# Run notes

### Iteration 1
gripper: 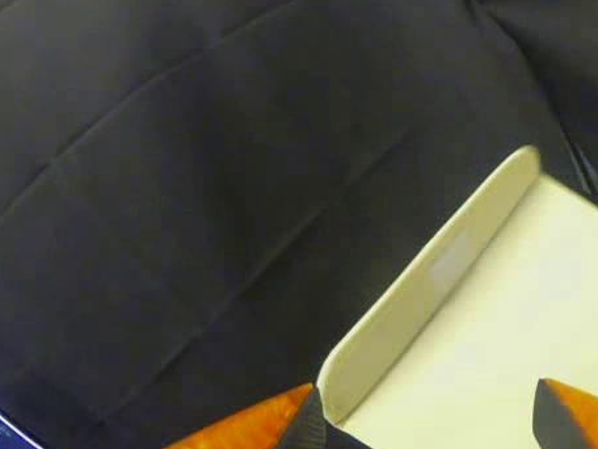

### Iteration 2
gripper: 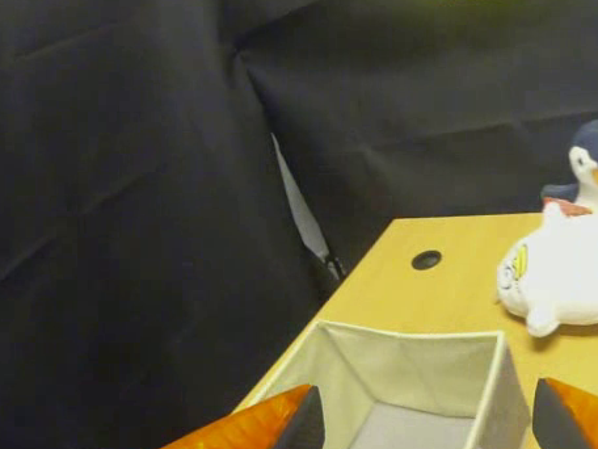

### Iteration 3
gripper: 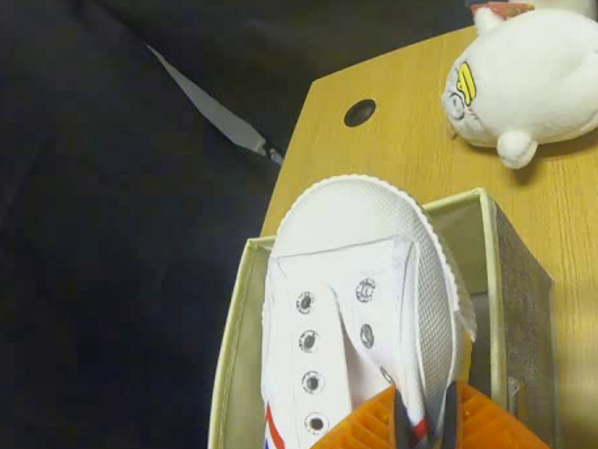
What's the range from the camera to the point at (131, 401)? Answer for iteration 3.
approximately 745mm

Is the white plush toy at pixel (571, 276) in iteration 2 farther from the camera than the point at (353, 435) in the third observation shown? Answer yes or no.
yes

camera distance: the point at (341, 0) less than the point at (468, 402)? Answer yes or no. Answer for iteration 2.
no

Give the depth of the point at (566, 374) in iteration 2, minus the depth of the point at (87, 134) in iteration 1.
-193mm

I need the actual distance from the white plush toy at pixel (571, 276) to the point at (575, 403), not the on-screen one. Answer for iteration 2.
approximately 366mm

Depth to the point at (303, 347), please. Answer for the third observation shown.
approximately 159mm

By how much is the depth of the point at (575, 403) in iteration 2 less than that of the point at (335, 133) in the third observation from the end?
587mm

